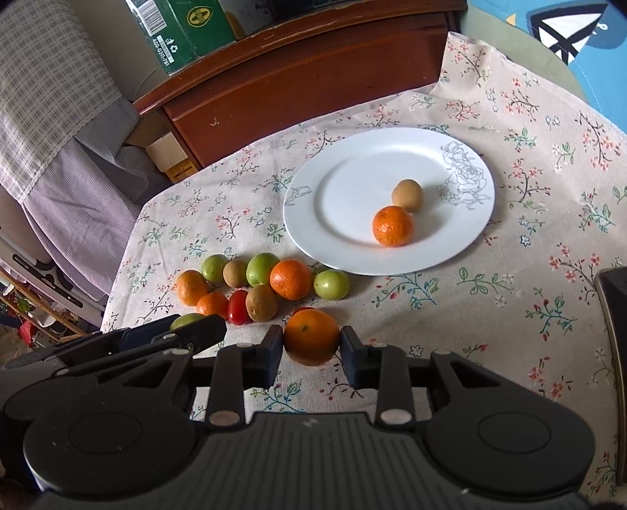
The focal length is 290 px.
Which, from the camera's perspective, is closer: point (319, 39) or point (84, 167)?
point (319, 39)

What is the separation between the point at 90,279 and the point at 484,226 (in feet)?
2.526

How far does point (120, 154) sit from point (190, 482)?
0.653m

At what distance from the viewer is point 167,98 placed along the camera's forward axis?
33.0 centimetres

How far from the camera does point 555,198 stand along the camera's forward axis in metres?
0.199

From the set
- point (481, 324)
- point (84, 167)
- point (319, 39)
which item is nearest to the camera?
point (481, 324)

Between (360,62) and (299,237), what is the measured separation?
0.275 meters

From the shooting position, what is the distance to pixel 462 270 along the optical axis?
0.200 m

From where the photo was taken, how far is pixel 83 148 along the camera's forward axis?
0.432m

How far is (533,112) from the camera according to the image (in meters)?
0.214

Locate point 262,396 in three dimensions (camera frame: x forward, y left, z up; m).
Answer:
(0.196, 0.034, -0.096)

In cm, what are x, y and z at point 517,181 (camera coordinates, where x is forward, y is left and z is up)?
(22.8, -20.8, 8.3)

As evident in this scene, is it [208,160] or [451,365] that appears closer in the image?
[451,365]

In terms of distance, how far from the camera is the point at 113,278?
0.597m

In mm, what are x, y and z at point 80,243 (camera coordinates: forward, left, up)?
(532, 537, 47)

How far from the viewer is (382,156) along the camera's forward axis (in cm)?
30.5

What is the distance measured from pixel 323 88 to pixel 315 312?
1.142 ft

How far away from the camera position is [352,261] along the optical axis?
22.6cm

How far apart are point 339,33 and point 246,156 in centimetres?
22.7

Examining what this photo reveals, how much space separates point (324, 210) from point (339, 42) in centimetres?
24.3

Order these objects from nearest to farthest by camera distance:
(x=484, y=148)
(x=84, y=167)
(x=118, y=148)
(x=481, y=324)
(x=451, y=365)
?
(x=451, y=365), (x=481, y=324), (x=484, y=148), (x=84, y=167), (x=118, y=148)

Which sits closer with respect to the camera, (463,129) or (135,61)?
(463,129)

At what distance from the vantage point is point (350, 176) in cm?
30.3
